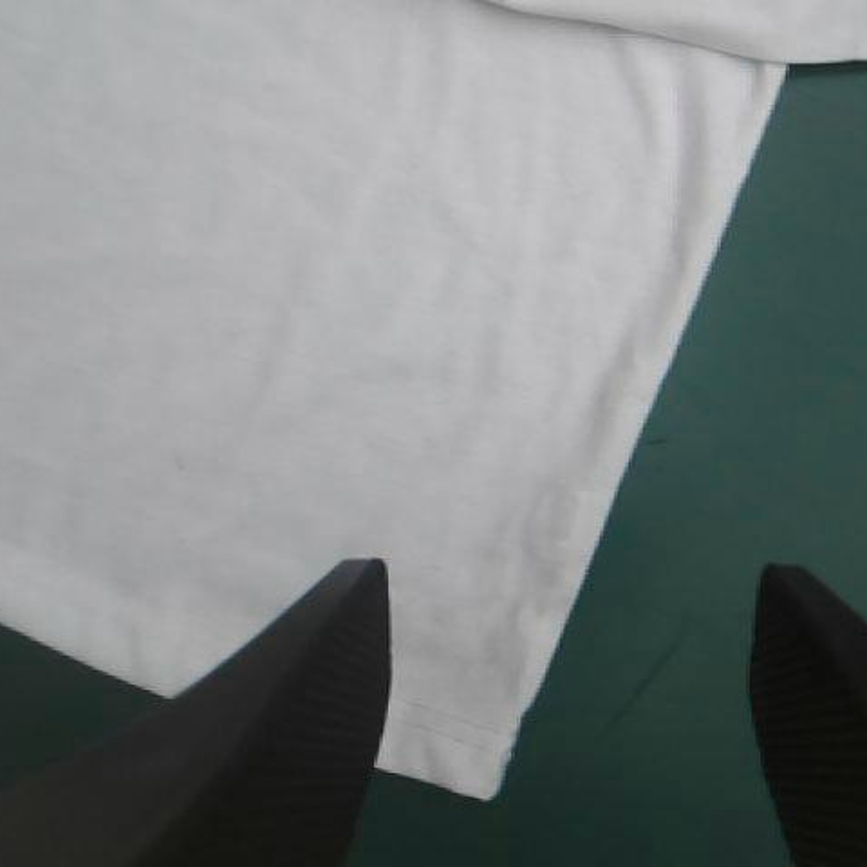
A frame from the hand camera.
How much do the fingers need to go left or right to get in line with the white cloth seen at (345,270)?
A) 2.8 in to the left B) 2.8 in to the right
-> A)
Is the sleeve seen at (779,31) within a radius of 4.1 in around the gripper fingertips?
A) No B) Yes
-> A)
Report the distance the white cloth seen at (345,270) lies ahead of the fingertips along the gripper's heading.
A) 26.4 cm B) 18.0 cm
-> B)
